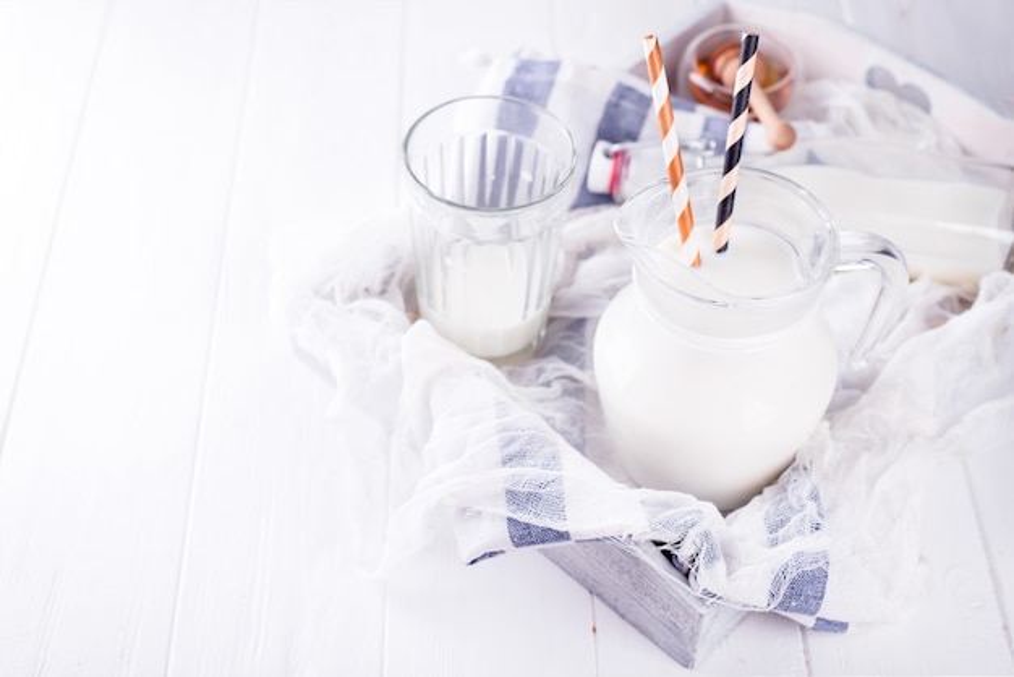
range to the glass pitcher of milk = 969 millimeters
